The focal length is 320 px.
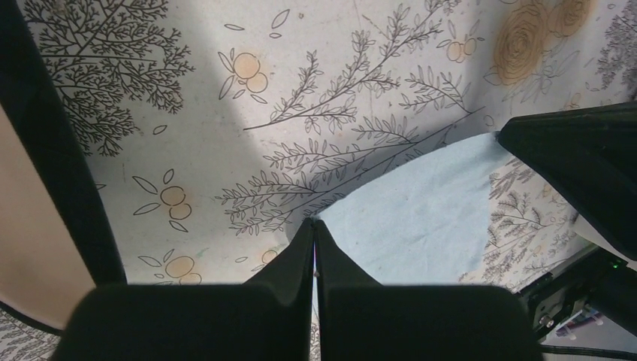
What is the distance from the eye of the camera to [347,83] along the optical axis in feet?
0.476

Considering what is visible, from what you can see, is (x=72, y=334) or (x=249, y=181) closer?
(x=72, y=334)

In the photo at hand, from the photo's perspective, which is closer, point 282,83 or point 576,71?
point 282,83

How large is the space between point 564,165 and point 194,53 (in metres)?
0.170

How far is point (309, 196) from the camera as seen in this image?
16.2 centimetres

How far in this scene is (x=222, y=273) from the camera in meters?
0.160

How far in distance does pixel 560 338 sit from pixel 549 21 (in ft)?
1.282

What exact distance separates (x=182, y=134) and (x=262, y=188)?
0.139ft

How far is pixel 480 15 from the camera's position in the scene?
15.9cm

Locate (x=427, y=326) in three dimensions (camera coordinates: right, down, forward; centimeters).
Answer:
(1.0, 1.4, 3.1)

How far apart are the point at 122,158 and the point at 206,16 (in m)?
0.060

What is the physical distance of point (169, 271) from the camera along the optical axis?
0.147 m

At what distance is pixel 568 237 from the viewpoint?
30.2cm

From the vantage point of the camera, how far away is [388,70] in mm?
151

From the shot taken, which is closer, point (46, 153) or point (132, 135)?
point (46, 153)

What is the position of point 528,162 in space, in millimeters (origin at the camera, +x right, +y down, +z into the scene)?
(106, -11, 163)

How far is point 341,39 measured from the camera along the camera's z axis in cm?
13.6
